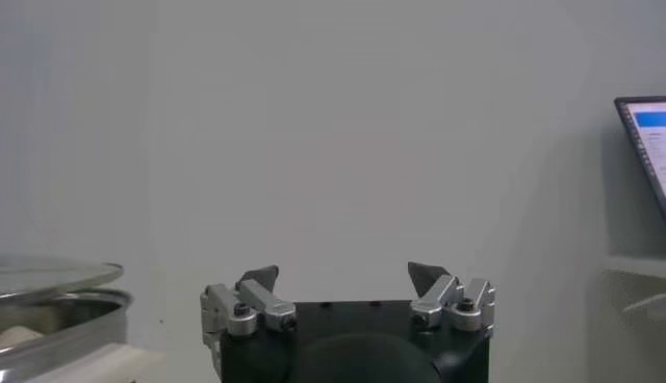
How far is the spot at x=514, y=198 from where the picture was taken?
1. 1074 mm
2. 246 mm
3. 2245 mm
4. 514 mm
4

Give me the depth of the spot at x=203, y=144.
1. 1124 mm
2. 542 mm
2

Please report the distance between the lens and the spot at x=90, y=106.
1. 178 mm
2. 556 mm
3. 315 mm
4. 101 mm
2

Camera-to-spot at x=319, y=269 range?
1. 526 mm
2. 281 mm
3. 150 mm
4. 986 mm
1

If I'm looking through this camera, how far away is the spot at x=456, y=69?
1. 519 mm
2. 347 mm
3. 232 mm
1

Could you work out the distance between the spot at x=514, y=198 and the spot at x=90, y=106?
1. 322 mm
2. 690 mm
2

